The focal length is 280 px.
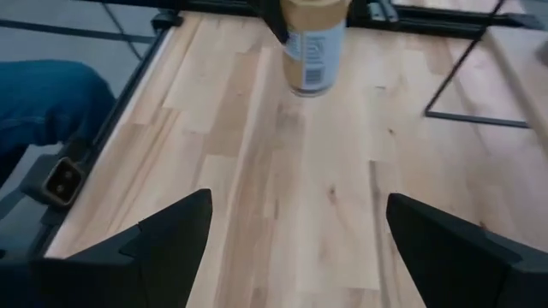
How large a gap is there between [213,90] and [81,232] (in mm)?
266

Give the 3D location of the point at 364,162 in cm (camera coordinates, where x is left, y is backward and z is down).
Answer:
(-12.4, -38.5, 0.8)

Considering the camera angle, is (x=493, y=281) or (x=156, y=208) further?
(x=156, y=208)

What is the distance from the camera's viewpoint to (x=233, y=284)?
29.1 centimetres

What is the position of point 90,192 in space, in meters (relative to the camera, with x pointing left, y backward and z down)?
(0.229, -0.341, 0.044)

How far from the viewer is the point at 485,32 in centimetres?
32.5

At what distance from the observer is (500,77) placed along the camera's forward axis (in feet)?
1.65

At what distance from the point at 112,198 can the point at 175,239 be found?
0.32 metres

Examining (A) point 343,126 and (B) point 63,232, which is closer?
(B) point 63,232

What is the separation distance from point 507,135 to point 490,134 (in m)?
0.03

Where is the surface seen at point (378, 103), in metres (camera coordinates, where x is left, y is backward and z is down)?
(-0.167, -0.449, -0.085)

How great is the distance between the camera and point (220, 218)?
33.1 centimetres

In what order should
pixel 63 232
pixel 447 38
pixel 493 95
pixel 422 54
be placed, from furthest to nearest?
pixel 447 38 > pixel 422 54 > pixel 493 95 > pixel 63 232

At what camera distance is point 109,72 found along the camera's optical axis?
1.55 m

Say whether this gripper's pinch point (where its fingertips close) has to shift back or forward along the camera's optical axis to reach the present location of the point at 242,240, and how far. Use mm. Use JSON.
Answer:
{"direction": "forward", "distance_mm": 208}

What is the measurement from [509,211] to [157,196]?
1.463 ft

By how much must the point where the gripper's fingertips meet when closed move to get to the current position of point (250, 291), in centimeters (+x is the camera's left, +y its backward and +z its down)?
(3.6, -17.9, 12.2)

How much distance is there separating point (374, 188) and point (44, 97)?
23.88 inches

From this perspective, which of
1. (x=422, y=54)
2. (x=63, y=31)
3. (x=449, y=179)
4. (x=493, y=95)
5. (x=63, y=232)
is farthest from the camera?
(x=63, y=31)

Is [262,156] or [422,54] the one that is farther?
[422,54]

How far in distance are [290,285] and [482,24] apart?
657mm

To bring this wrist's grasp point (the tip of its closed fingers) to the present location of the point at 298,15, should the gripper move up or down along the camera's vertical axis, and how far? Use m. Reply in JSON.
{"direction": "up", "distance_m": 0.132}

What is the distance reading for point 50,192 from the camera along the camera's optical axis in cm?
29.4

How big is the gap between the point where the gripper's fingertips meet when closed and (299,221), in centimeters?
23.2

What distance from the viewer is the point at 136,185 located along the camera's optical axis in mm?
349

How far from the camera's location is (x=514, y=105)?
46.3 cm

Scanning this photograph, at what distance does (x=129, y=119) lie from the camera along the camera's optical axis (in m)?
0.41
